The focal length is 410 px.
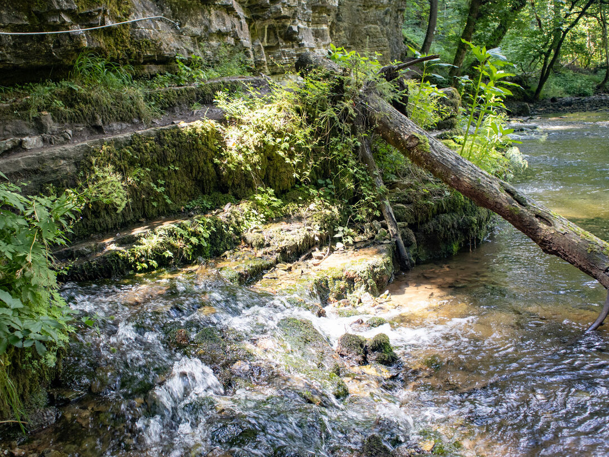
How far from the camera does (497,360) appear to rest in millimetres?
3553

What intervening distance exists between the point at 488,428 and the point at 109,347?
2734 mm

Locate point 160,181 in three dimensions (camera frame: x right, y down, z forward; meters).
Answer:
(-1.74, -0.56, 4.81)

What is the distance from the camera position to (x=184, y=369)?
2.93m

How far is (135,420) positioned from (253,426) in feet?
2.43

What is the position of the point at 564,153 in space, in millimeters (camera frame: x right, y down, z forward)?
(6874, -1997, 11162)

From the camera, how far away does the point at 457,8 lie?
18.8 metres

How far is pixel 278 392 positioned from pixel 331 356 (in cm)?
76

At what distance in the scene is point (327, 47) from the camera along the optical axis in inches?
527

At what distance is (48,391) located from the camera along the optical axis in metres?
2.48

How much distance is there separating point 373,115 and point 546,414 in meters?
4.14

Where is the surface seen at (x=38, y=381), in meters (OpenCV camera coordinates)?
(-1.64, 0.94, 2.41)

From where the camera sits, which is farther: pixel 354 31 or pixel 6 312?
pixel 354 31

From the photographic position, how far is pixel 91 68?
562cm

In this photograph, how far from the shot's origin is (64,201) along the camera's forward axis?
262 centimetres

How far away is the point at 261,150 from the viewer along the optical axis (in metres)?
5.49

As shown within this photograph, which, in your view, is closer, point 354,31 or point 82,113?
point 82,113

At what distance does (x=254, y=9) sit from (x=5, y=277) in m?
10.0

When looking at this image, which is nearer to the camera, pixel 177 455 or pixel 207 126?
pixel 177 455

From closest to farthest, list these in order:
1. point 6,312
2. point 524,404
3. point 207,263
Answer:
point 6,312 < point 524,404 < point 207,263

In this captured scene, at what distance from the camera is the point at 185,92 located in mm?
6315

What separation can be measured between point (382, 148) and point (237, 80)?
272cm

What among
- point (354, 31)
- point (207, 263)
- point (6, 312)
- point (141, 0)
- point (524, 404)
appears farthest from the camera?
point (354, 31)
